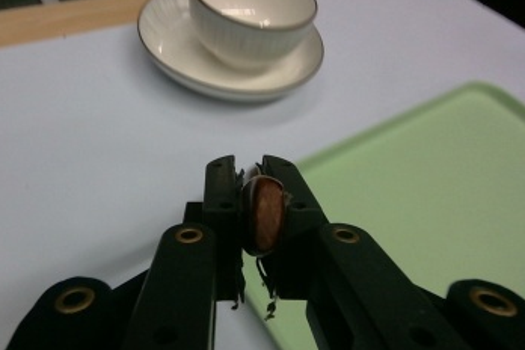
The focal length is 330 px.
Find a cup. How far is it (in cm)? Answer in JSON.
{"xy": [254, 26], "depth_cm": 25.0}
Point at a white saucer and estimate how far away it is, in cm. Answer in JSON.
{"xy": [183, 58], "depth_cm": 32.0}
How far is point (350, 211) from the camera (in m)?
0.25
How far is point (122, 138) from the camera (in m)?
0.26
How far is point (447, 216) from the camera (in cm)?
26.4
